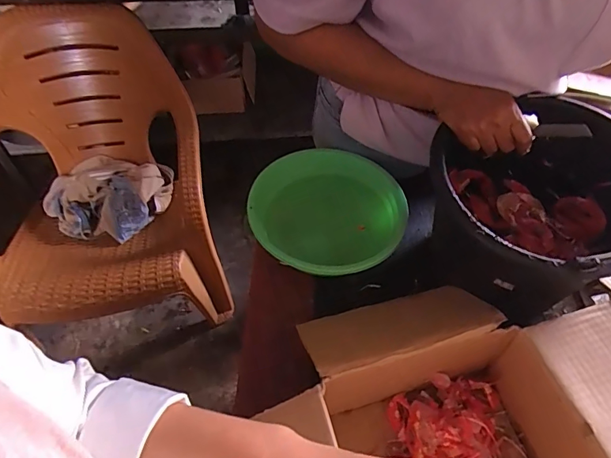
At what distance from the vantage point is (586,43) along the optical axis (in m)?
0.450

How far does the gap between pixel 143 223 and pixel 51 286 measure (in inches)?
10.06

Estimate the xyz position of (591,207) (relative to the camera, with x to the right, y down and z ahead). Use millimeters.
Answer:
(389, -30, 574)

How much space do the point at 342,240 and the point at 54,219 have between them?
900mm

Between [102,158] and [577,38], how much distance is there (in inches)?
48.54

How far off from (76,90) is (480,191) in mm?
1106

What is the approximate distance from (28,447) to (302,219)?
0.525m

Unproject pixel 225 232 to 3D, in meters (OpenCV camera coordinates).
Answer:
(-0.272, 0.010, 1.505)

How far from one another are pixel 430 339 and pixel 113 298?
0.825 m

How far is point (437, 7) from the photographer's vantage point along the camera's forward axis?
0.408 metres

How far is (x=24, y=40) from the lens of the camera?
1.140 meters

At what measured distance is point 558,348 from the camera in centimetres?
46.9

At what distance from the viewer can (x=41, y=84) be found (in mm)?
1198

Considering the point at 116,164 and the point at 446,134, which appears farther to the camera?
the point at 116,164

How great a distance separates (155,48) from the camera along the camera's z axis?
3.860 ft

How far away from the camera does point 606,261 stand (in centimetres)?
42.4

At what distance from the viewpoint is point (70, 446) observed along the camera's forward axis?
0.761 feet

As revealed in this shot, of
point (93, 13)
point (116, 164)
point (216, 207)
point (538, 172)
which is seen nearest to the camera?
point (538, 172)

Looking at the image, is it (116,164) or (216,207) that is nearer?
(116,164)

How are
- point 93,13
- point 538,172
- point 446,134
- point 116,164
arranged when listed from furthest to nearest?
point 116,164, point 93,13, point 538,172, point 446,134

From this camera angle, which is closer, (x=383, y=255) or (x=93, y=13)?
(x=383, y=255)

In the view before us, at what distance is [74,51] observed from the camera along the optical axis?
1.155 m

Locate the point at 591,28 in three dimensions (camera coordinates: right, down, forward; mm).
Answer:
(299, -210, 435)
